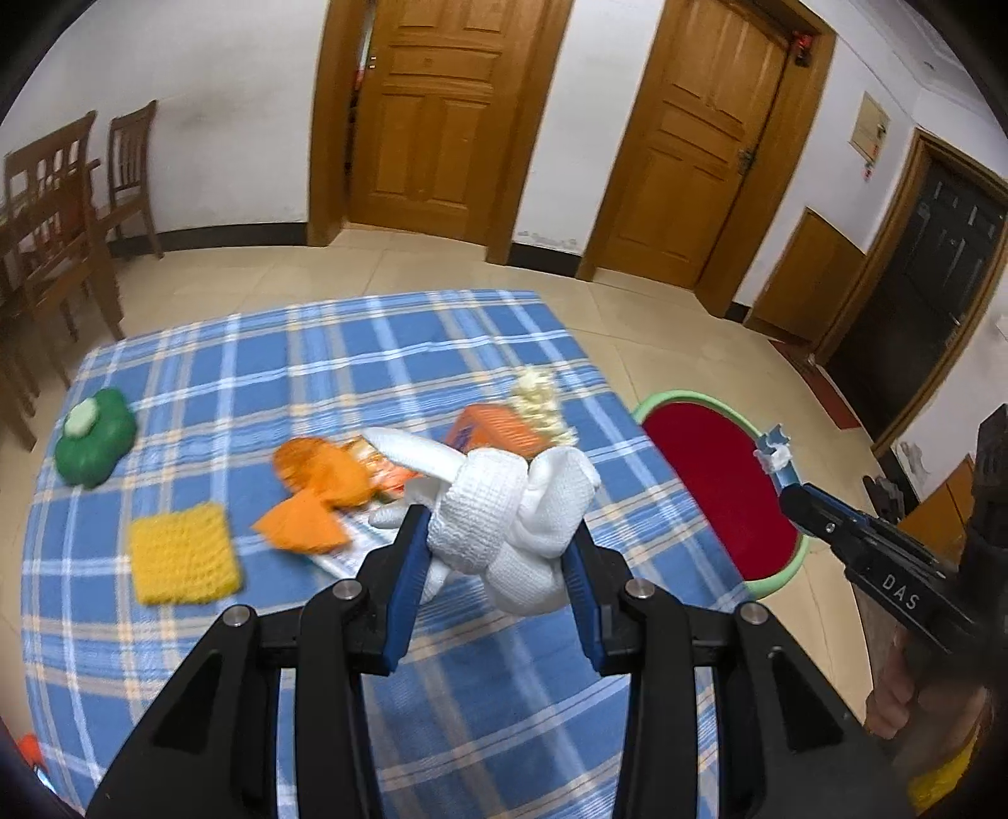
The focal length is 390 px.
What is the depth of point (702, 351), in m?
1.639
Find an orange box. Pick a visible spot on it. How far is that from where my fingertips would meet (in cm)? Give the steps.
Where the fingertips would meet: at (498, 517), depth ≈ 13.1 cm
Orange box: at (484, 424), depth ≈ 22.1 cm
Ahead = object depth − fingertip depth = 22.1 − 13.1 = 9.0 cm
Right of the fingertips ≈ -0.8 cm
Down from the fingertips ≈ -3.0 cm
Straight-line distance = √(ahead² + right² + down²) = √(9.0² + (-0.8)² + (-3.0)²) = 9.5 cm
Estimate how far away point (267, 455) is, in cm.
23.7
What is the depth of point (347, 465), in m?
0.198
